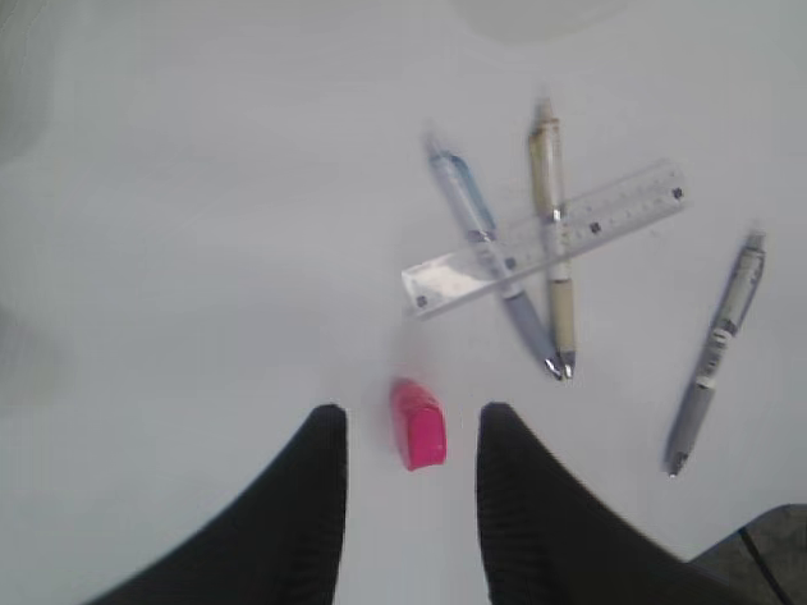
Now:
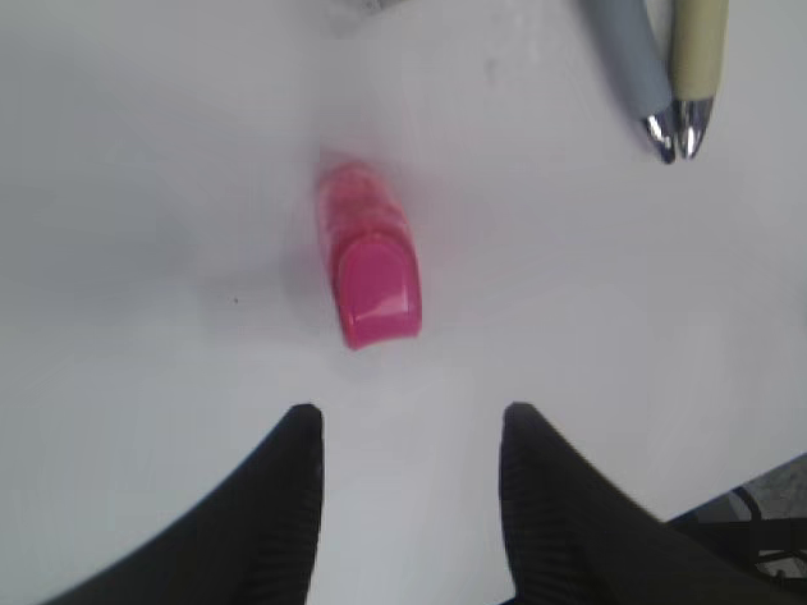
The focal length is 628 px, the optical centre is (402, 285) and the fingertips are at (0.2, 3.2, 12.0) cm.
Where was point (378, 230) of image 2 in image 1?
[427, 406]
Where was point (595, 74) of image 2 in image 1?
[519, 342]
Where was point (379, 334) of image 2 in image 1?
[426, 460]
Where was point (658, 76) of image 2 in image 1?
[547, 342]
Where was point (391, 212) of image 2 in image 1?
[432, 400]
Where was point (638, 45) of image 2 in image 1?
[536, 329]
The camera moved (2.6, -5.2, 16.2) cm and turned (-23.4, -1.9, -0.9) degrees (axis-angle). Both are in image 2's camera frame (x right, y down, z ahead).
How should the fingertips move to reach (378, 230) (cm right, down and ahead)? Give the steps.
Same point in image 1: (427, 406)
Lens distortion: small
Without the rotation = (427, 406) rotated by (23.4, 1.9, 0.9) degrees = (449, 146)
Parallax in y = 146 - 230 = -84 px
Pixels from centre = 146 - 285 = -139 px
Depth = (focal length * move down - pixels from centre * move ahead) / parallax = (628 * (-5.2) - (-139) * 16.2) / (-84) = (-3265.6 - (-2251.8)) / (-84) = -1013.8 / (-84) = 12.1 cm
Right of the camera = (x - centre x) * depth / focal length = (378 - 402) * 12.1 / 628 = -0.5 cm
Down from the camera = (y - centre y) * depth / focal length = (230 - 285) * 12.1 / 628 = -1.1 cm
From the fingertips = (right, down, depth) - fingertips = (-0.5, -1.1, 12.1) - (0.2, 3.2, 12.0) = (-0.7, -4.3, 0.1) cm
Between the fingers? no
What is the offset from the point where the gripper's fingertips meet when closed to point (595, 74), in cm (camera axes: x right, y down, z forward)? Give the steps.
Same point in image 1: (519, 342)
Lens distortion: small
Without the rotation = (519, 342) rotated by (23.4, 1.9, 0.9) degrees = (548, 80)
Parallax in x = 548 - 595 = -47 px
Pixels from centre = 548 - 402 = 146 px
Depth = (focal length * move right - pixels from centre * move ahead) / parallax = (628 * 2.6 - 146 * 16.2) / (-47) = (1632.8 - 2365.2) / (-47) = -732.4 / (-47) = 15.6 cm
Right of the camera = (x - centre x) * depth / focal length = (595 - 402) * 15.6 / 628 = 4.8 cm
Down from the camera = (y - centre y) * depth / focal length = (74 - 285) * 15.6 / 628 = -5.2 cm
From the fingertips = (right, down, depth) - fingertips = (4.8, -5.2, 15.6) - (0.2, 3.2, 12.0) = (4.6, -8.4, 3.6) cm
Between the fingers? no
